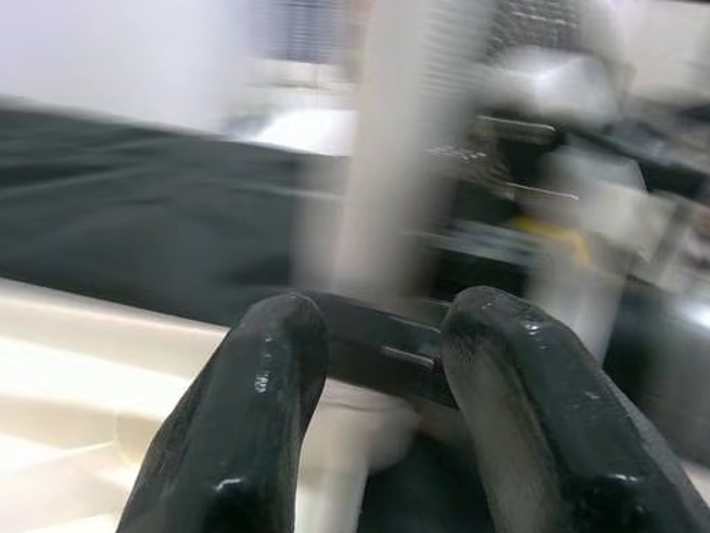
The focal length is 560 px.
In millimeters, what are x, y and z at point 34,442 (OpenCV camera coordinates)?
(-118, 65, 195)

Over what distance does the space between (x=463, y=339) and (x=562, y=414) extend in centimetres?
2.7

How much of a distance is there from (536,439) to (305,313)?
0.039 meters

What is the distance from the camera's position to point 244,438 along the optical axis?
5.9 cm

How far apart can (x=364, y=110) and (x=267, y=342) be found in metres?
0.122

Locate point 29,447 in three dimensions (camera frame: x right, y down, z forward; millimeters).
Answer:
(-119, 66, 193)

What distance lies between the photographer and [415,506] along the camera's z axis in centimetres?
21.8

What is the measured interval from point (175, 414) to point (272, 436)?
0.042 feet

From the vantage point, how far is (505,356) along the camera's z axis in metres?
0.072

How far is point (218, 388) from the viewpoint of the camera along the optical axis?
64mm

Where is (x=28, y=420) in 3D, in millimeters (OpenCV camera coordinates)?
(-123, 58, 199)

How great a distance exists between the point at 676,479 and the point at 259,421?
0.045 meters

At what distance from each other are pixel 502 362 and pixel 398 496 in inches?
6.62

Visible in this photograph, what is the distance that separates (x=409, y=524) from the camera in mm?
212

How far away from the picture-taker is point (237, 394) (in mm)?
63

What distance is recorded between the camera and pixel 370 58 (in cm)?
17.4

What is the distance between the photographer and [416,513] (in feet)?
0.710

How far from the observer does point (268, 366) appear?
2.67 inches
